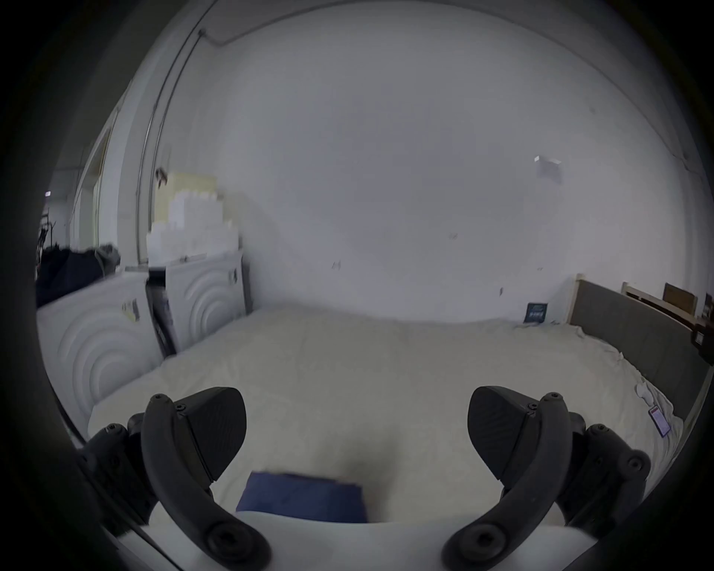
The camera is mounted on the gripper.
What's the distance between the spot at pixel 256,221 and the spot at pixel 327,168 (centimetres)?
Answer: 57.2 centimetres.
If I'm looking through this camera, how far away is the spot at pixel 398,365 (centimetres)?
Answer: 70.5 centimetres.
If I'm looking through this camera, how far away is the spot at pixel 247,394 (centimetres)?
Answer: 50.6 centimetres.
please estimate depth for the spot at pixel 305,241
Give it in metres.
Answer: 1.204 metres.
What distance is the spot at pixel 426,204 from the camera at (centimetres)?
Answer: 102.7 centimetres.
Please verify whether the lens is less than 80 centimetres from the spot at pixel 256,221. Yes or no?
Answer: No.
